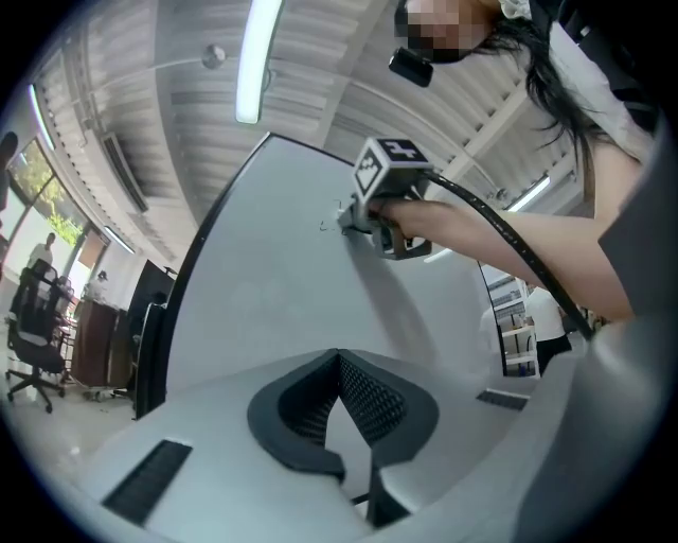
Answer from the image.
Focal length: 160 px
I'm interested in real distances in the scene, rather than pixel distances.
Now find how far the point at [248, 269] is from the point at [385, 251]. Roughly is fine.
Approx. 21cm.
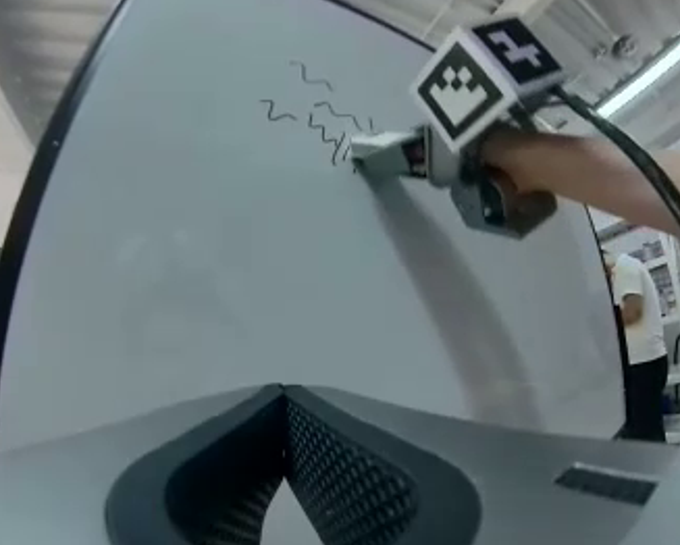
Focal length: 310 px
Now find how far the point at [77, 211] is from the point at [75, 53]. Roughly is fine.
Approx. 228cm.
